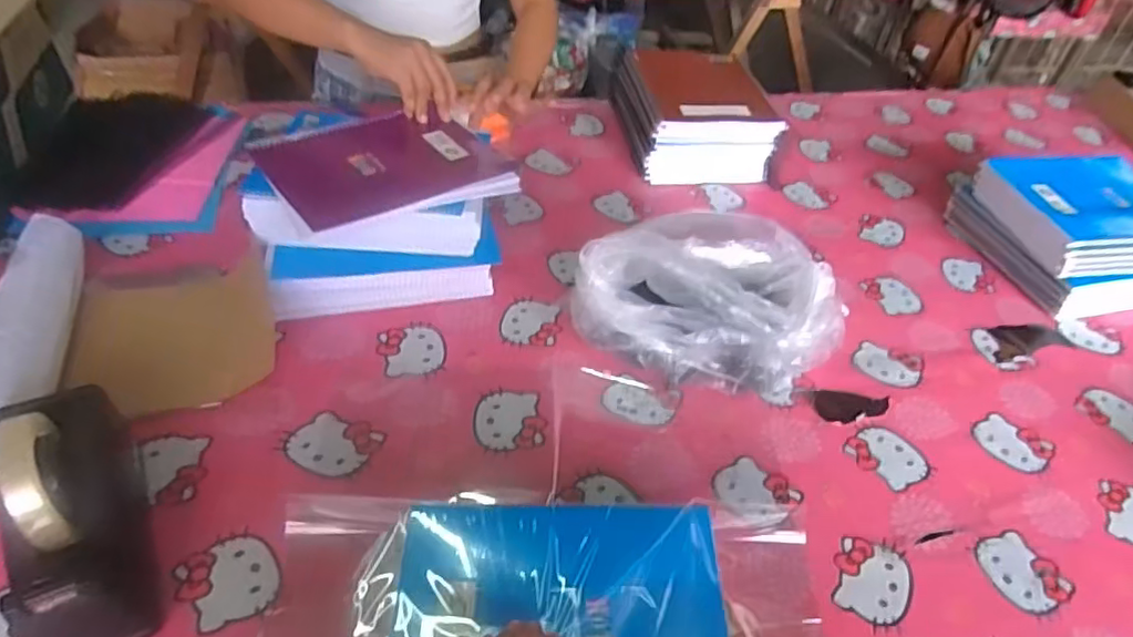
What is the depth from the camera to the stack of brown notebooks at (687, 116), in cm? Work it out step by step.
Opposite edges: (618, 116), (783, 117)
Physical size across the view ~ 28.0 cm
Size in the image = sqrt((783 - 618)**2 + (117 - 116)**2) = 165 px
Focal length ~ 670 px
Distance from the camera = focal length * physical size / size in the image = 670 * 28.0 / 165 = 113.7 cm
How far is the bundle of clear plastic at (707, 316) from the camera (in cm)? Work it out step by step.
Opposite edges: (574, 276), (846, 316)
Physical size across the view ~ 32.5 cm
Size in the image = sqrt((846 - 574)**2 + (316 - 276)**2) = 275 px
Distance from the camera = focal length * physical size / size in the image = 670 * 32.5 / 275 = 79.2 cm
